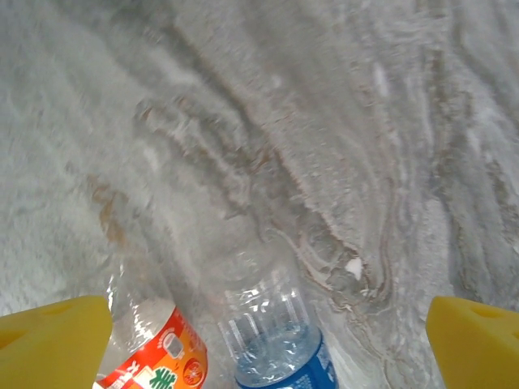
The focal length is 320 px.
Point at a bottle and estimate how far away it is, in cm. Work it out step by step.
Pixel: (251, 284)
Edges: (223, 337), (307, 308)
Size in the image = √((307 − 223)² + (337 − 308)²) = 89 px
Real size ≈ 7.4 cm
Depth = focal length × real size ÷ size in the image = 320 × 7.4 ÷ 89 = 26.6 cm
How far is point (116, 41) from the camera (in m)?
0.20
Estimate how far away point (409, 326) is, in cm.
32.6
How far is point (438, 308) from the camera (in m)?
0.09
